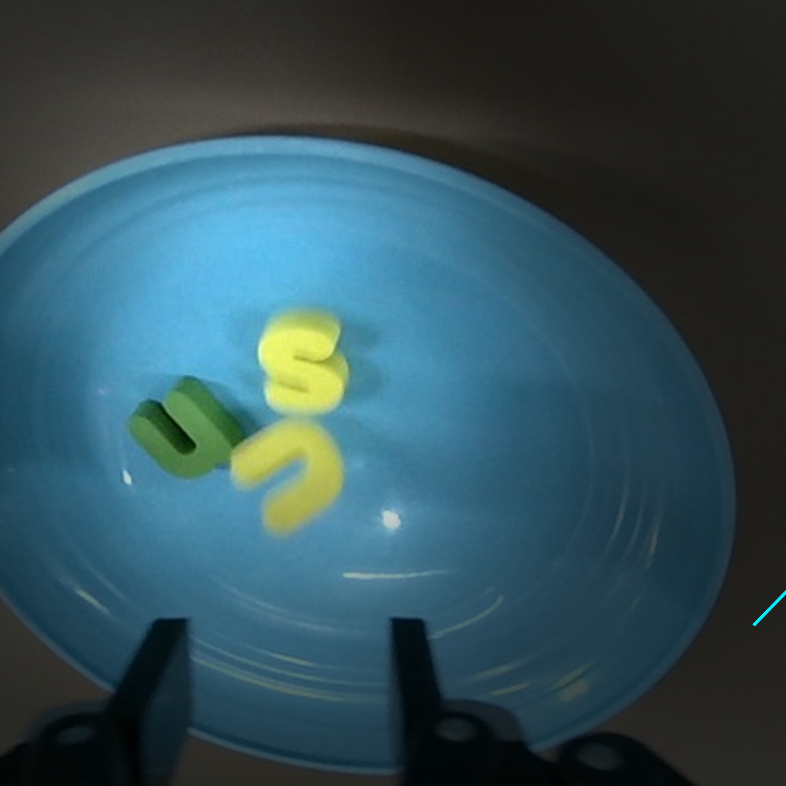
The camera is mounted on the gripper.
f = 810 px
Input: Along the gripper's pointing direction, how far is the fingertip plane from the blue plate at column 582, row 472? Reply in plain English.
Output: Approx. 38 millimeters.
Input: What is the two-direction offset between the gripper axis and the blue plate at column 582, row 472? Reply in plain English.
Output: The move is 71 millimeters to the right and 31 millimeters up.
